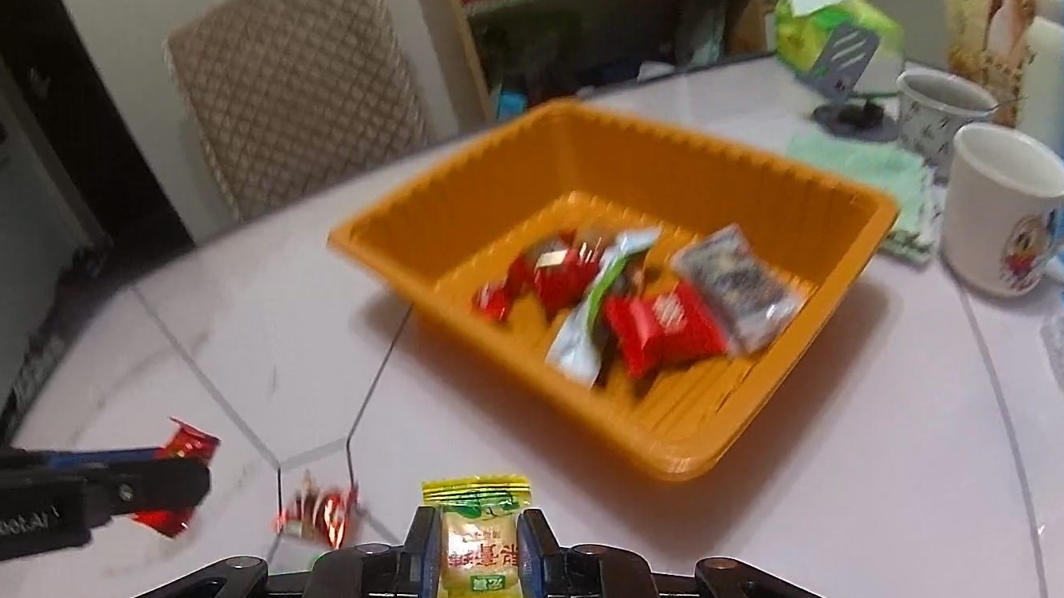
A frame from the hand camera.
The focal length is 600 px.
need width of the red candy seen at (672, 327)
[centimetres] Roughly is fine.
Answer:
approx. 4 centimetres
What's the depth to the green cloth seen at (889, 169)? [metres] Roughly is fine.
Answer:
approx. 0.34 metres
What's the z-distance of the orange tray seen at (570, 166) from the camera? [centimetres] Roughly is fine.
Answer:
approx. 43 centimetres
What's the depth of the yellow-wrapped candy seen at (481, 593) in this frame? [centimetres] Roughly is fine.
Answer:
approx. 13 centimetres
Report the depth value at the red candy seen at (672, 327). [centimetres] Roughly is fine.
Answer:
approx. 29 centimetres
